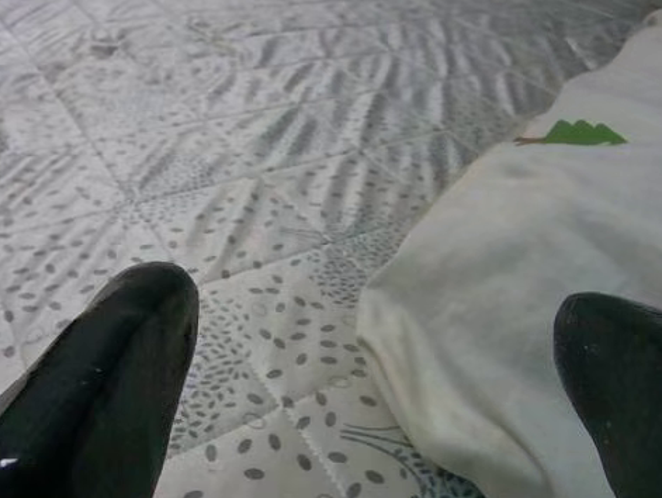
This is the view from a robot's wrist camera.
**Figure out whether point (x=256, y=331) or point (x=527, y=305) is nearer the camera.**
point (x=527, y=305)

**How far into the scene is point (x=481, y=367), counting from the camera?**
0.246 meters

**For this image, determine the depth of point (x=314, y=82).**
0.609 meters

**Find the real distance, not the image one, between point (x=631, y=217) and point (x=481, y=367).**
0.087 meters

